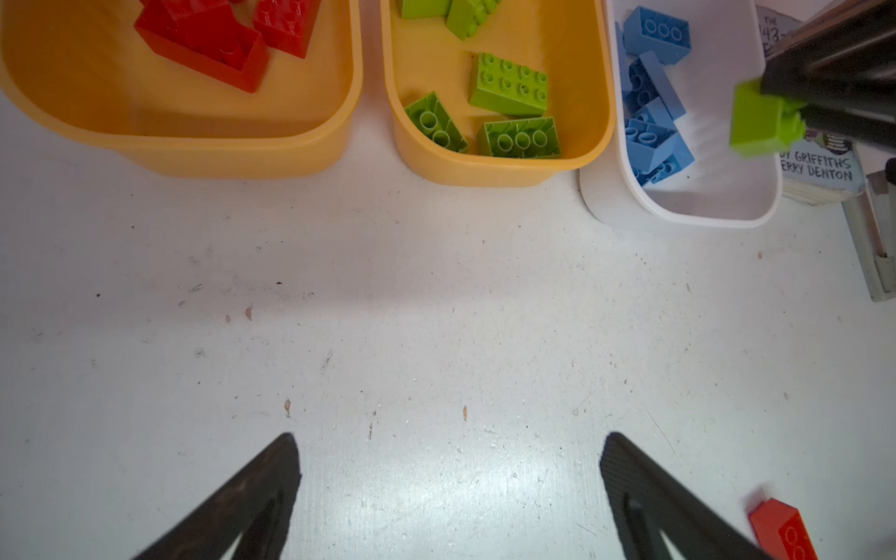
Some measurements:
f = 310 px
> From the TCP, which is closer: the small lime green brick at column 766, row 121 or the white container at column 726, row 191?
Of the small lime green brick at column 766, row 121 and the white container at column 726, row 191, the one the claw is nearest to is the small lime green brick.
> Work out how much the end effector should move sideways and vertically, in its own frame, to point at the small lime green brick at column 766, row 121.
The sideways and vertical offset from the gripper's axis to the small lime green brick at column 766, row 121 is 163 mm right and 82 mm up.
